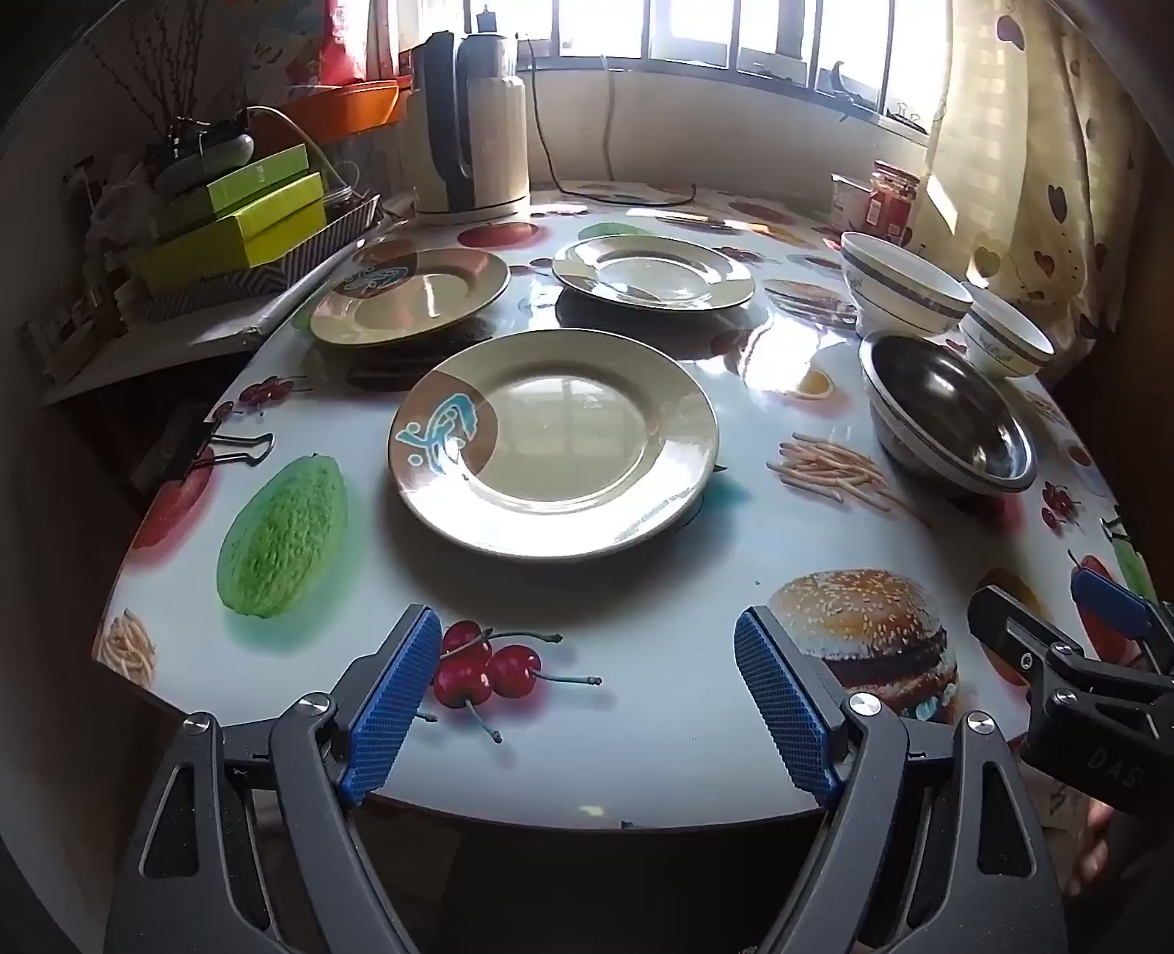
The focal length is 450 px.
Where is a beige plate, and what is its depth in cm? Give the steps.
Pixel: (560, 442)
Opposite edges: (389, 444), (717, 444)
Apparent size = 717 - 389 = 328 px
Real size ~ 14.4 cm
Depth = focal length * real size / apparent size = 450 * 14.4 / 328 = 19.8 cm
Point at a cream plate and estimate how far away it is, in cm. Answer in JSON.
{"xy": [654, 273], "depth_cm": 31.3}
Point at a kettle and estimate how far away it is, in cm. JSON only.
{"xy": [467, 166], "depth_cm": 37.1}
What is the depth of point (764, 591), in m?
0.158
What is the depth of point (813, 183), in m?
0.562
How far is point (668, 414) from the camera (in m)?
0.207
